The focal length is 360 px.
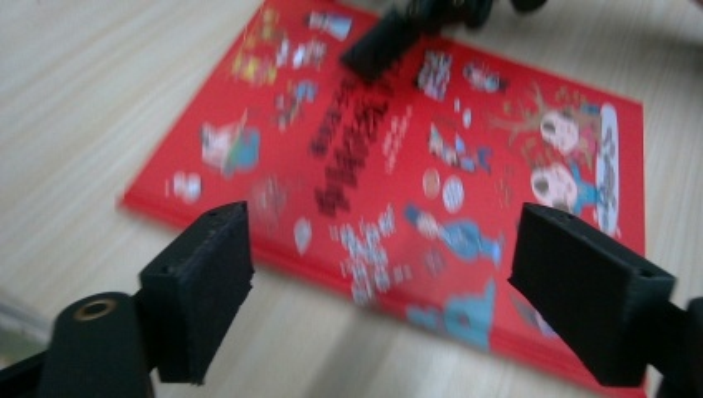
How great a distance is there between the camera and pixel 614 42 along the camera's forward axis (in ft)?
0.842

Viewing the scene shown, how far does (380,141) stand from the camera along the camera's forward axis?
191mm

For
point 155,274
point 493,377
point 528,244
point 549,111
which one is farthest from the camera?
point 549,111

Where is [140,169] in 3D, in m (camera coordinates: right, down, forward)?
(-0.108, -0.015, 0.183)

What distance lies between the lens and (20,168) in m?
0.177

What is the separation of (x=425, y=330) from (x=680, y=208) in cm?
16.8

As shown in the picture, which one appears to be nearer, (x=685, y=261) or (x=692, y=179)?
(x=685, y=261)

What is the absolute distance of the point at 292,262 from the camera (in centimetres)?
16.4

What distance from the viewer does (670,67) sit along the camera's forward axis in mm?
251

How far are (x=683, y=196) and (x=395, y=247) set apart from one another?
0.584ft

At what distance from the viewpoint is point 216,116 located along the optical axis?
0.622 feet

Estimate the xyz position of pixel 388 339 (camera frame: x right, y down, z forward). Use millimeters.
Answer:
(17, 62, 160)

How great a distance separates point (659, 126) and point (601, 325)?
22.5 centimetres

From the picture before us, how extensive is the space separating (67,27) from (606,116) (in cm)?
33.1

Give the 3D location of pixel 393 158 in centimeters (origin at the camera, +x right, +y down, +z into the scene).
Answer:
(2.2, -2.1, 18.7)

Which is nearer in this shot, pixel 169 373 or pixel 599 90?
pixel 169 373

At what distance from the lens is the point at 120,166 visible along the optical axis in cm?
18.2

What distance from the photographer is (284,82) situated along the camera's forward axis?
20.2cm

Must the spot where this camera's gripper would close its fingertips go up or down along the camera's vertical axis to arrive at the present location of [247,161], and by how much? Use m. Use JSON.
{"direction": "up", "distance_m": 0.026}

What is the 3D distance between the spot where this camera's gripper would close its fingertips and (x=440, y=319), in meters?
0.071

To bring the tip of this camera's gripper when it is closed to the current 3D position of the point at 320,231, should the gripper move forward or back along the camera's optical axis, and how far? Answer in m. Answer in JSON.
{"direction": "forward", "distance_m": 0.055}

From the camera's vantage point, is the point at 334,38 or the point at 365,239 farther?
the point at 334,38

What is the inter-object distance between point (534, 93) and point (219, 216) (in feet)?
0.666

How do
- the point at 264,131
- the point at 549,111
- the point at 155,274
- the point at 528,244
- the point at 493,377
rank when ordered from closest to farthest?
the point at 155,274, the point at 528,244, the point at 493,377, the point at 264,131, the point at 549,111

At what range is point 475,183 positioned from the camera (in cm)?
18.5

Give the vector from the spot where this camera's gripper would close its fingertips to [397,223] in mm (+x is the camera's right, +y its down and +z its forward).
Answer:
(12, 4, 60)

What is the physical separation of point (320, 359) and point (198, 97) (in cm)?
14.8
